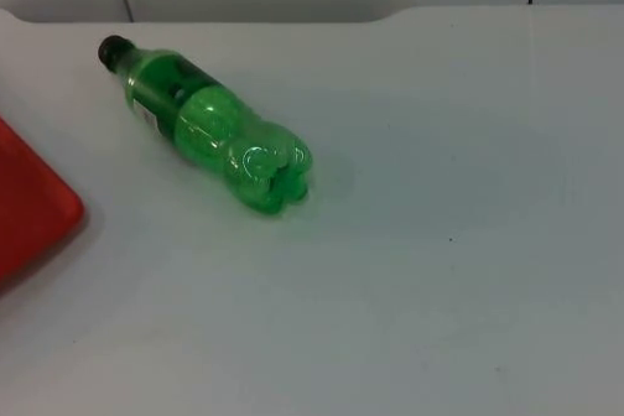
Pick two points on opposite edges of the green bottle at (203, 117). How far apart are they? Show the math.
Real span ≈ 5.8 cm
Edge pixels: (180, 151), (225, 88)
Span in pixels = sqrt((225 - 180)^2 + (151 - 88)^2) = 77 px
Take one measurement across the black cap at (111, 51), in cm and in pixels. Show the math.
Real span ≈ 2.7 cm
Edge pixels: (102, 62), (123, 38)
Span in pixels = sqrt((123 - 102)^2 + (62 - 38)^2) = 32 px
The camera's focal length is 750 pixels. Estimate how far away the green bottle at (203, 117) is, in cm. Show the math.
Depth = focal length * real span / span in pixels = 750 * 5.8 / 77 = 56.5 cm
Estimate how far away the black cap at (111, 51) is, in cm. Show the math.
Depth = focal length * real span / span in pixels = 750 * 2.7 / 32 = 63.3 cm
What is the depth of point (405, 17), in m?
0.718
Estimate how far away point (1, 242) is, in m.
0.548
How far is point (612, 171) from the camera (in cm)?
56.8
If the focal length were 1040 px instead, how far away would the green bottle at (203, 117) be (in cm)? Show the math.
Depth = focal length * real span / span in pixels = 1040 * 5.8 / 77 = 78.3 cm
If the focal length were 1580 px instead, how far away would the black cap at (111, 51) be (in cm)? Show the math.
Depth = focal length * real span / span in pixels = 1580 * 2.7 / 32 = 133.3 cm
